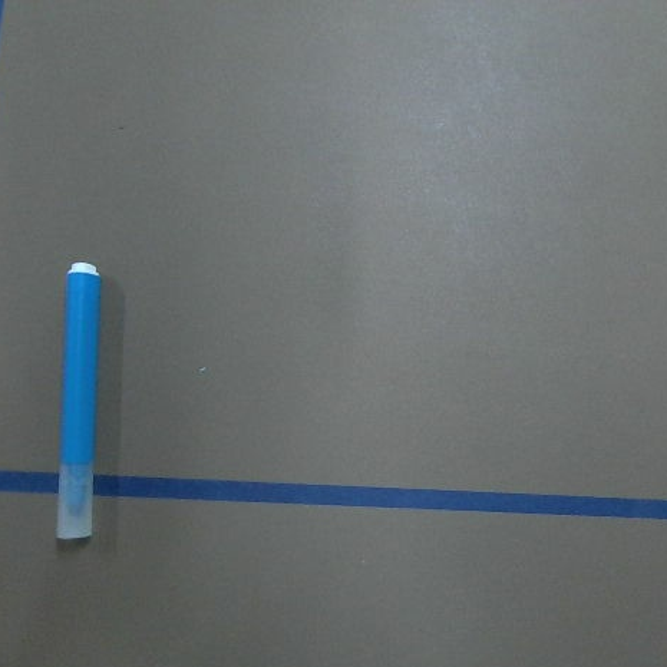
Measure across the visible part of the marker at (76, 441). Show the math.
Real span ~ 13.3 cm
Edges: (73, 539), (84, 262)
Span in pixels = sqrt((84 - 73)**2 + (539 - 262)**2) = 277 px
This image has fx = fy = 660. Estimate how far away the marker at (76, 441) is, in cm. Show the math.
Depth = focal length * real span / span in pixels = 660 * 13.3 / 277 = 31.7 cm
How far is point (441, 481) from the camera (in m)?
0.34
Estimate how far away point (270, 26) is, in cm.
36.9
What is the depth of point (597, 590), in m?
0.34
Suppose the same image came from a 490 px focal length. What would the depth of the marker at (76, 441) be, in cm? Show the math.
Depth = focal length * real span / span in pixels = 490 * 13.3 / 277 = 23.5 cm
